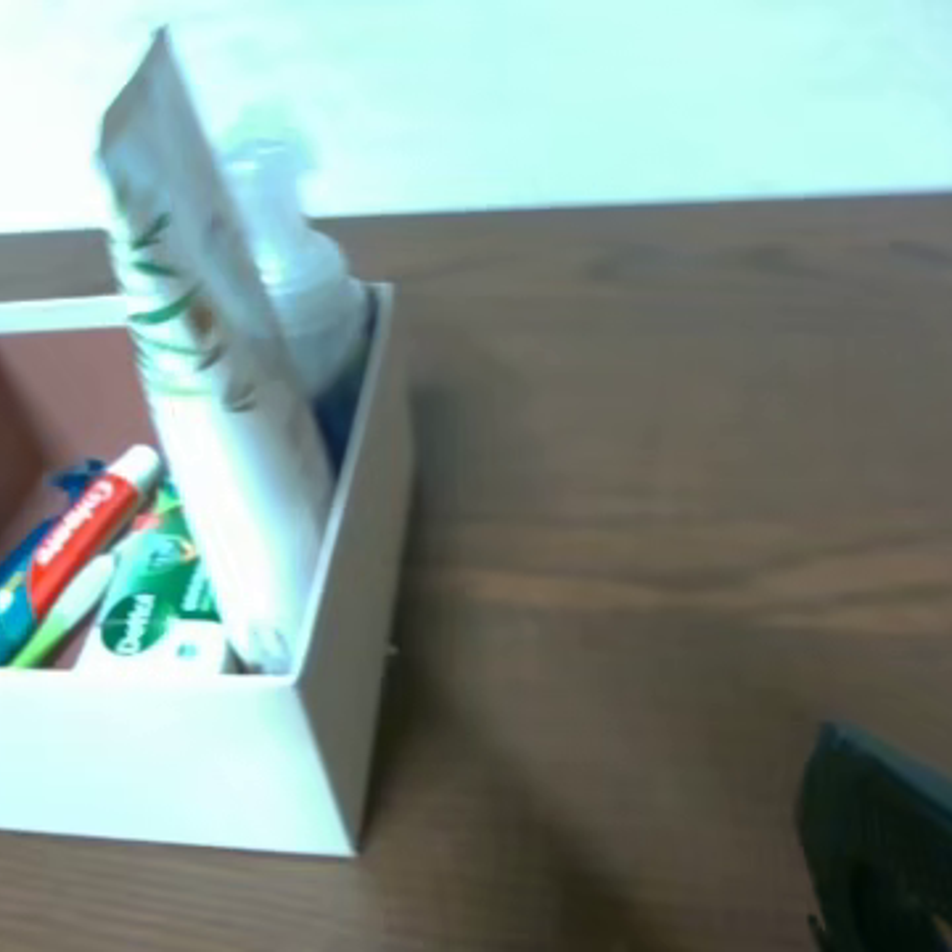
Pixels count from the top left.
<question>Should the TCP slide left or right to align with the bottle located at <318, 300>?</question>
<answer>left</answer>
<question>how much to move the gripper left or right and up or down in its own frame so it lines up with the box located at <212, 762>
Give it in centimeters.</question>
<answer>4.3 cm left, then 9.3 cm down</answer>
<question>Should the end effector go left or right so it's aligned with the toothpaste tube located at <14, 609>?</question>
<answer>left</answer>
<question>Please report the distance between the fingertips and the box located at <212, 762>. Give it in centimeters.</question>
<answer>around 14.4 cm</answer>
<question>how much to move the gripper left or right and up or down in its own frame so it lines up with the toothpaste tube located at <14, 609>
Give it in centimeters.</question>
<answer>14.2 cm left, then 11.8 cm down</answer>
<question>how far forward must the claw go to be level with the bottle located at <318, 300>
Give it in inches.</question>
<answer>around 8.2 in</answer>
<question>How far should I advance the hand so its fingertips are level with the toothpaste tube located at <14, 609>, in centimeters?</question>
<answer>around 21.1 cm</answer>
